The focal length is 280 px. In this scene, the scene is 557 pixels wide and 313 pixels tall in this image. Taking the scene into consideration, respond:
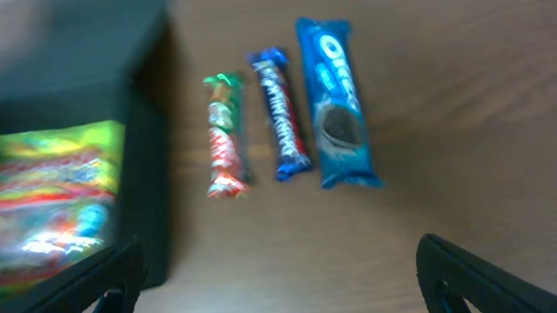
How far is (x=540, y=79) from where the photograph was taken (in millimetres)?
276

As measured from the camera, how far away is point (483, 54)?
11.48 inches

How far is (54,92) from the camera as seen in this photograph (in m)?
0.250

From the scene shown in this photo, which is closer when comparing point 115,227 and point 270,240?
point 115,227

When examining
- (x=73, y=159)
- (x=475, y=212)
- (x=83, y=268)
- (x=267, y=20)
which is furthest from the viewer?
(x=267, y=20)

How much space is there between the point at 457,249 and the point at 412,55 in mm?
277

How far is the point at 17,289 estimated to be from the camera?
0.257m

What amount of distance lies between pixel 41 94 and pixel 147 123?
90 mm

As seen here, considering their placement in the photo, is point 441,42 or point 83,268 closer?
point 83,268

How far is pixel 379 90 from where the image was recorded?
11.59 inches

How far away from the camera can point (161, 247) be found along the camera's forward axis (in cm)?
26.8

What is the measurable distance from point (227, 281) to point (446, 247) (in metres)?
0.219

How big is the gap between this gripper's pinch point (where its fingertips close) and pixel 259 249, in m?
0.177

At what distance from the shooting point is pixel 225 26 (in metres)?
0.346

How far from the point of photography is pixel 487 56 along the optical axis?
291 mm

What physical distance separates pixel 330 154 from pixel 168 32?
26.5 cm

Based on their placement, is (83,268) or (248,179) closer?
(83,268)

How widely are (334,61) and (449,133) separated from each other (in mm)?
132

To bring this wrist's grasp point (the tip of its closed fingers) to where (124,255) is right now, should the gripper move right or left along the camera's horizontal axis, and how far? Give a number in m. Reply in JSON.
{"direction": "left", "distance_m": 0.046}

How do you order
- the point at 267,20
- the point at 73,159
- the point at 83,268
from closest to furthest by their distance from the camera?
the point at 83,268 < the point at 73,159 < the point at 267,20

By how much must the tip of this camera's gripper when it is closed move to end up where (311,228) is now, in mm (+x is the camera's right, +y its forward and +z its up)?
(33, 168, -33)

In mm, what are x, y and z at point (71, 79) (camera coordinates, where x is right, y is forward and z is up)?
(-184, 252, 68)

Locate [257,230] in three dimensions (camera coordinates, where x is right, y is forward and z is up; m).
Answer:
(-0.018, 0.268, -0.072)

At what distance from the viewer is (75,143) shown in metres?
0.304

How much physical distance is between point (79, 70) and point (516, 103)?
420 mm

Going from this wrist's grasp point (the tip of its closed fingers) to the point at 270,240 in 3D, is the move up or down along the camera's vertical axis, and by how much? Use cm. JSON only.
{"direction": "down", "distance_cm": 4.5}

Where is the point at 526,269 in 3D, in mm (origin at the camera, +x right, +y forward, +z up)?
(207, 231, -95)
